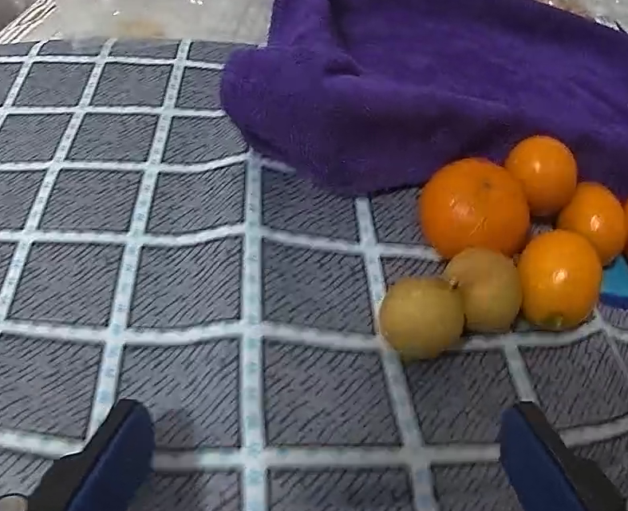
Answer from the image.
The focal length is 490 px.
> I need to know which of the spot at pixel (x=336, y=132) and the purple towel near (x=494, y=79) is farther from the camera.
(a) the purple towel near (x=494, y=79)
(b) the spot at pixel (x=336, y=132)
(a)
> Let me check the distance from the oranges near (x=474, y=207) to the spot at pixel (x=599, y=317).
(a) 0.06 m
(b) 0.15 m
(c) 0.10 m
(a)
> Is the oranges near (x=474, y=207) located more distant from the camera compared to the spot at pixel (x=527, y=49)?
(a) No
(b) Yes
(a)
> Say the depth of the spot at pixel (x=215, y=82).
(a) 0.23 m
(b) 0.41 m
(a)
